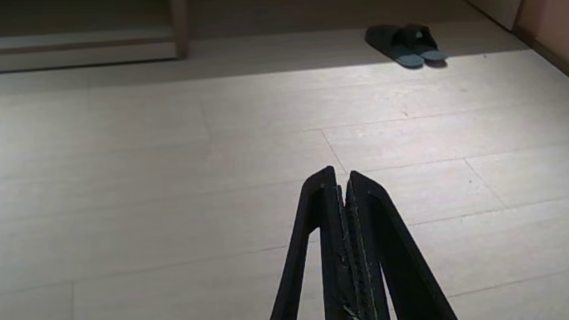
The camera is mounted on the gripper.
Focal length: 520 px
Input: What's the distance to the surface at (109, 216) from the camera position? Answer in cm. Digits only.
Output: 106.8
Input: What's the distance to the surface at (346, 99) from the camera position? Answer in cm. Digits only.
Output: 149.7
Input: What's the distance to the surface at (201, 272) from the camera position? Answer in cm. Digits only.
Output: 96.2
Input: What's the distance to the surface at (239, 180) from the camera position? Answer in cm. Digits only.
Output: 117.9
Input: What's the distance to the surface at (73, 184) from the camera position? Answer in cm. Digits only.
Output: 114.4
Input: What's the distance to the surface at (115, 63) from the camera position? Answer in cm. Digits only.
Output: 159.0
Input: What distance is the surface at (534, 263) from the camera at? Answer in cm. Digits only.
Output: 100.4
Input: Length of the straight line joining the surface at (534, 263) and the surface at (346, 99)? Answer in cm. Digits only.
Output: 69.9
